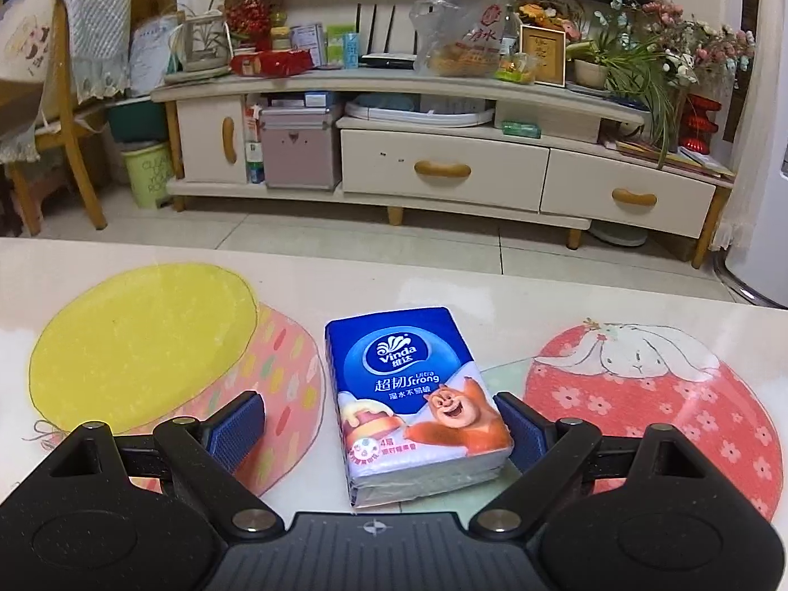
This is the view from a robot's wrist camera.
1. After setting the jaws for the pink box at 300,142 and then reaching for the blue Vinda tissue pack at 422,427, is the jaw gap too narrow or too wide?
too wide
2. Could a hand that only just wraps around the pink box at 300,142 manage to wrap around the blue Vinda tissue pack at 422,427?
yes
